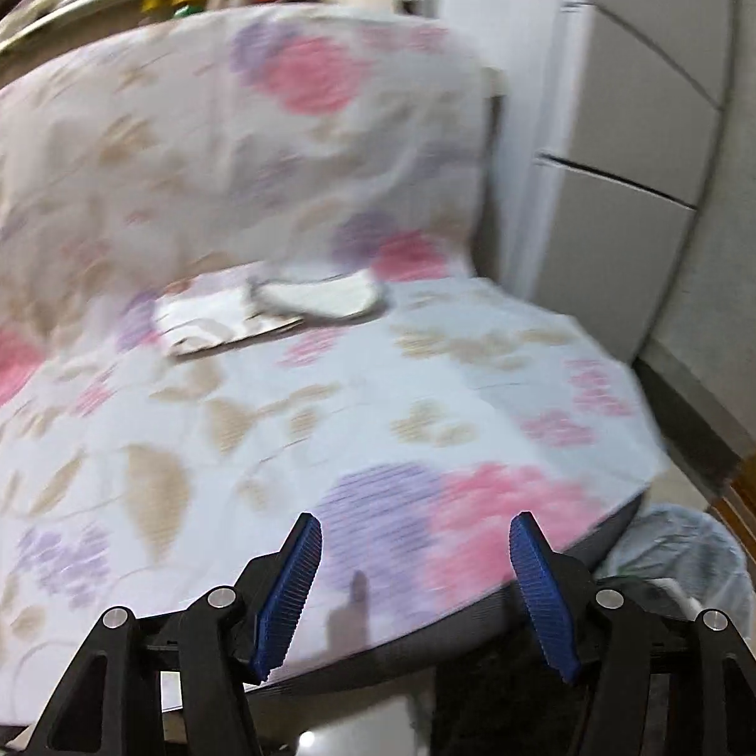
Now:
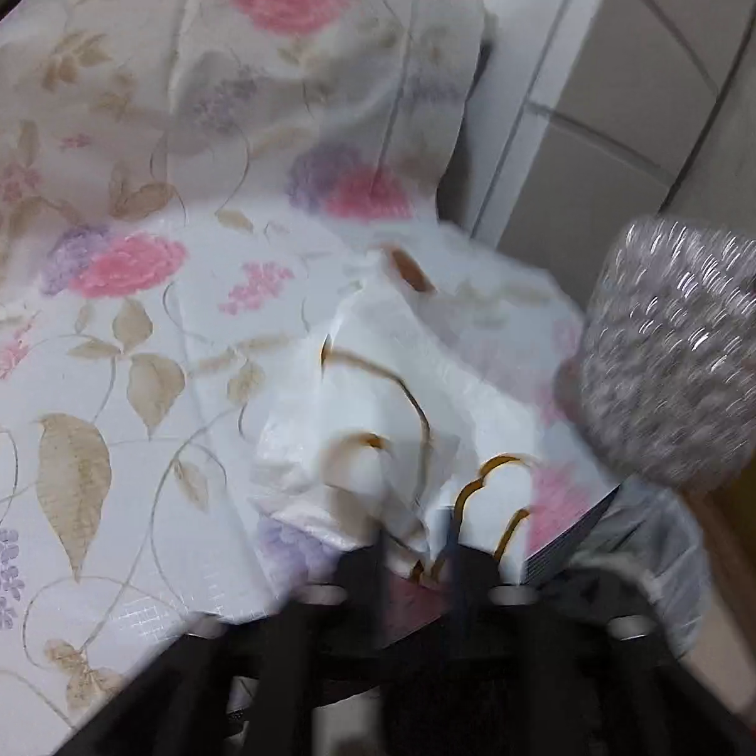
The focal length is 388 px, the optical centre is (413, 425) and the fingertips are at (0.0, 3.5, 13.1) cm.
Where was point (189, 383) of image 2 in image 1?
[256, 422]
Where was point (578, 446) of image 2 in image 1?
[597, 464]
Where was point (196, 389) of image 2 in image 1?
[263, 427]
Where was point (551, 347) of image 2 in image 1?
[575, 381]
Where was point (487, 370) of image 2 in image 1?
[514, 404]
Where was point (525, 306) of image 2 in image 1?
[551, 348]
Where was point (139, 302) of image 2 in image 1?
[209, 357]
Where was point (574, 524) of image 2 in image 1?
[591, 533]
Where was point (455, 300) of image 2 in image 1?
[486, 346]
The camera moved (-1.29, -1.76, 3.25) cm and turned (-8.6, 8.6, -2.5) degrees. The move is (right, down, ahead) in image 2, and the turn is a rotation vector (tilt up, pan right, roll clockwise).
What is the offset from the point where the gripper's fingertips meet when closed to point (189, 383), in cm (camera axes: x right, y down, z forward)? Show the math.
Match in image 1: (256, 422)
Lens distortion: too large to triangulate
Depth ≈ 17.0 cm
Right of the camera ≈ -11.2 cm
Down from the camera ≈ -2.1 cm
Offset = (right, down, depth) - fingertips = (-11.2, -2.1, 17.0) - (0.0, 3.5, 13.1) = (-11.2, -5.6, 3.9) cm
Would the fingertips close on that exact spot? no
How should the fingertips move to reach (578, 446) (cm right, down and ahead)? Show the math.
Match in image 1: (597, 464)
Lens distortion: too large to triangulate
Depth ≈ 20.4 cm
Right of the camera ≈ 9.3 cm
Down from the camera ≈ 1.2 cm
Offset = (right, down, depth) - fingertips = (9.3, 1.2, 20.4) - (0.0, 3.5, 13.1) = (9.3, -2.3, 7.3) cm
Would the fingertips close on that exact spot? no
